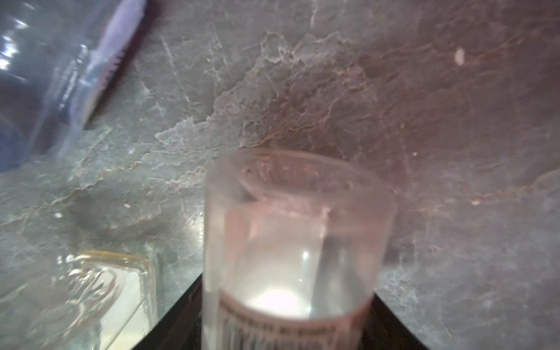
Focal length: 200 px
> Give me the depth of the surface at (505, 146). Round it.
9 centimetres
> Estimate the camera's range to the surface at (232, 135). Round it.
9 centimetres
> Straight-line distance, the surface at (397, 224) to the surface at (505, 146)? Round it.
6 centimetres
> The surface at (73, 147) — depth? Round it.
9 centimetres
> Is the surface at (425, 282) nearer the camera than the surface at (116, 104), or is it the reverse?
the surface at (116, 104)
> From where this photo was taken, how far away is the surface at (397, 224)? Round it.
10 centimetres
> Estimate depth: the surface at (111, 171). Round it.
10 centimetres
